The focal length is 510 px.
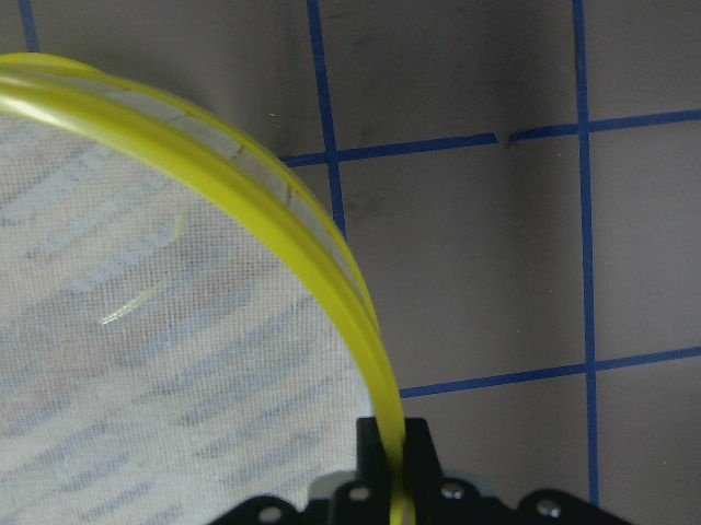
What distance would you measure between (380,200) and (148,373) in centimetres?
33.7

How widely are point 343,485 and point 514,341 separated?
0.423 metres

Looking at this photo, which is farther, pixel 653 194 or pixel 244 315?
pixel 653 194

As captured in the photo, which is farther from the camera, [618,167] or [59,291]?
[618,167]

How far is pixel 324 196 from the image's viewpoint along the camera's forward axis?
468mm

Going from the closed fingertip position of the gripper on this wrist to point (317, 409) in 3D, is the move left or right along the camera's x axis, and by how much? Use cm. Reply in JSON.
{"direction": "left", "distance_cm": 2.3}

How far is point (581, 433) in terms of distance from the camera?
52.8cm

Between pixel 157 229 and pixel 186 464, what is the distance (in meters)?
0.082

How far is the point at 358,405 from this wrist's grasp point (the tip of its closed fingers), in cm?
1.6

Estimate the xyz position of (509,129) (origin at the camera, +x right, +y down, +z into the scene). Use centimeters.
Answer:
(14.4, -12.2, 46.8)

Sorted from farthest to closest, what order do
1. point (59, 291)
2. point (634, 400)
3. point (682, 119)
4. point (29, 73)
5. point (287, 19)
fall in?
point (634, 400), point (682, 119), point (287, 19), point (59, 291), point (29, 73)

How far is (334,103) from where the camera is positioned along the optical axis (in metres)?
0.454

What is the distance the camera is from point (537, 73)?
18.12 inches

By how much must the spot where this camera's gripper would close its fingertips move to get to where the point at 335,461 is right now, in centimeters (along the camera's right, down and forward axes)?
(-1.7, 0.9, 1.0)

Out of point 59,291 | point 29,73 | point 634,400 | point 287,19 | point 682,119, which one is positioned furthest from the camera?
point 634,400

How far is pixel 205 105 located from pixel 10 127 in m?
0.334

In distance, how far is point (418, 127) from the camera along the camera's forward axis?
1.516 feet

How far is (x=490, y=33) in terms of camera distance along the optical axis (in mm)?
452

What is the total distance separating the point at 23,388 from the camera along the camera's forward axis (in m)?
0.161

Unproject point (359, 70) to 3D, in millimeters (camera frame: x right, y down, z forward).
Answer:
(6, -170, 450)

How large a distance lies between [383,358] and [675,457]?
56.0cm

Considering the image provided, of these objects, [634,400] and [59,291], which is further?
[634,400]

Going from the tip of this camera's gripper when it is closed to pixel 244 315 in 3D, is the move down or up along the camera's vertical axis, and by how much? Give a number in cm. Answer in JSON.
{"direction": "up", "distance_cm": 4.1}

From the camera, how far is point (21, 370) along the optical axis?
159mm

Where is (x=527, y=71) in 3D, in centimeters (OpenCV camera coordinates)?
(15.7, -17.3, 45.9)

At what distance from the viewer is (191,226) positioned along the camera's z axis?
145mm

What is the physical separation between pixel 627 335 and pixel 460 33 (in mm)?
336
